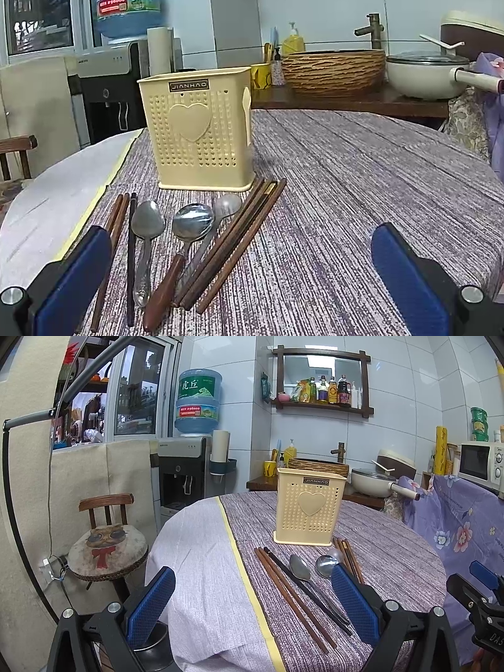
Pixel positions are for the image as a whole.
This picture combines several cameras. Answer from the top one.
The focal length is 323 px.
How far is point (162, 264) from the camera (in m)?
0.277
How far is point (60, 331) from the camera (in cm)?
6.5
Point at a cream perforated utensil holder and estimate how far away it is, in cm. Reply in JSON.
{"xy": [198, 128], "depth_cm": 40.4}
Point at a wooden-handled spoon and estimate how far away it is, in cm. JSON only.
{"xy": [192, 220], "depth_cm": 31.7}
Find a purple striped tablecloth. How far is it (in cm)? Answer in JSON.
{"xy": [345, 216], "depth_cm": 33.0}
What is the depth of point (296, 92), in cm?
113.9
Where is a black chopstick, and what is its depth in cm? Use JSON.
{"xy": [131, 258], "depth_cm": 28.5}
